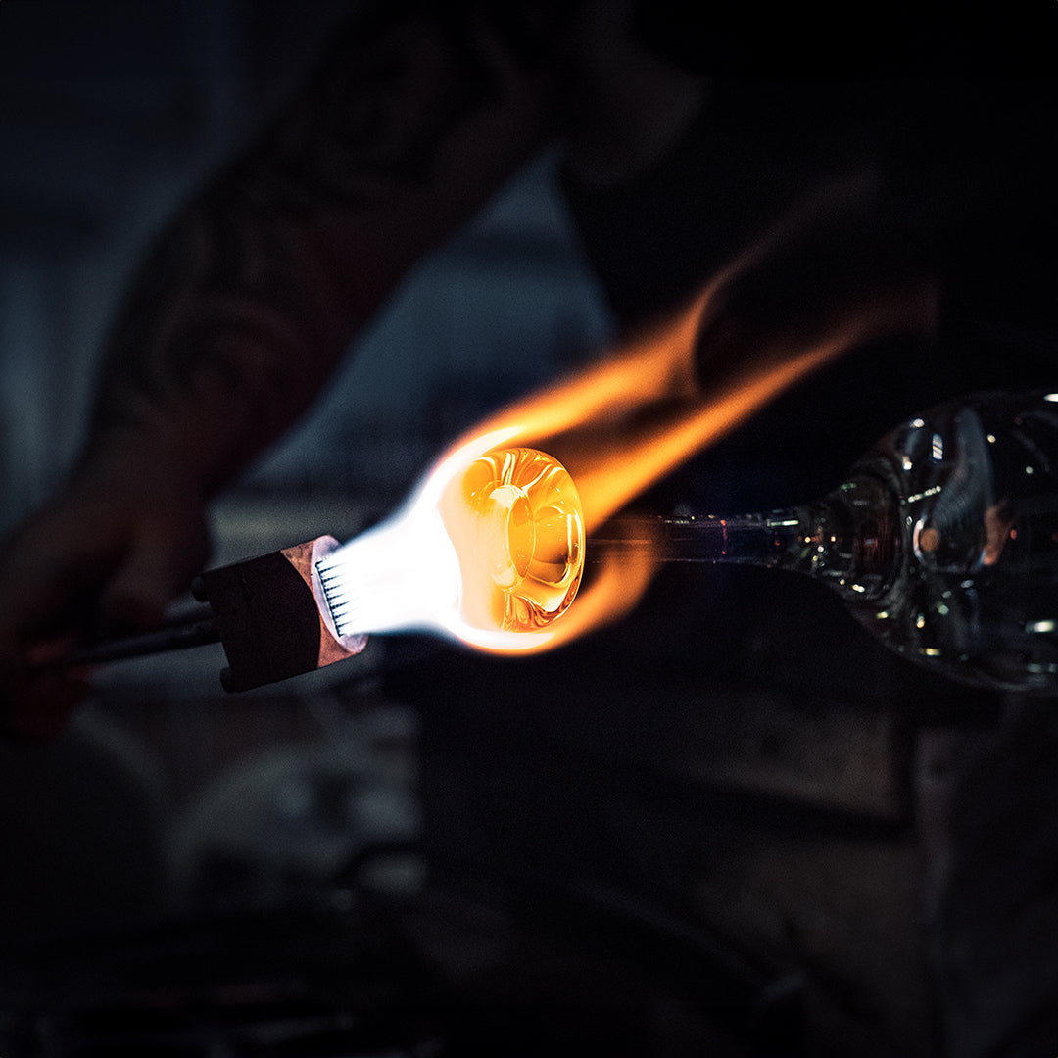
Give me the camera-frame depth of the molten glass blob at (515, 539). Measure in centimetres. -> 42.5
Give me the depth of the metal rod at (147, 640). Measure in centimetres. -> 47.0
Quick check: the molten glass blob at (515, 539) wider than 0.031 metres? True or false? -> True
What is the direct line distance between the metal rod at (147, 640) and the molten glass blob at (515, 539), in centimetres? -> 14.8
